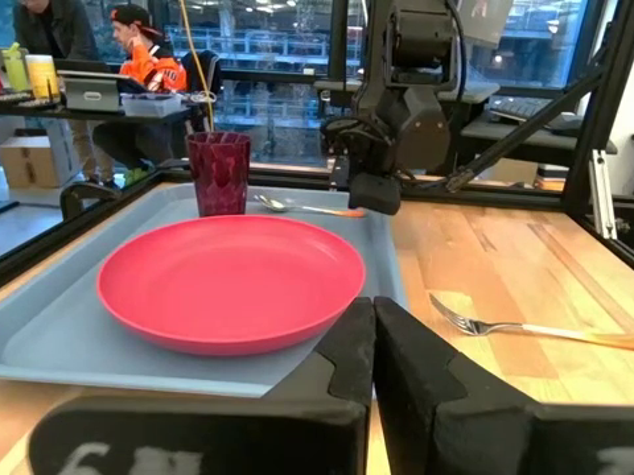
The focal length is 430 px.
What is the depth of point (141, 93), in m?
2.05
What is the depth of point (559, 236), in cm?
66.4
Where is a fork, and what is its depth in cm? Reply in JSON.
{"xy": [477, 329], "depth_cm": 42.0}
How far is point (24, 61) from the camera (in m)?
2.06
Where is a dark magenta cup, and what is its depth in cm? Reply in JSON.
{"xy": [218, 149], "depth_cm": 57.8}
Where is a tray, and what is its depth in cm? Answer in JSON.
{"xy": [49, 338], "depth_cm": 36.3}
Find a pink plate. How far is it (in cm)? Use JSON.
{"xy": [227, 285], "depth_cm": 46.0}
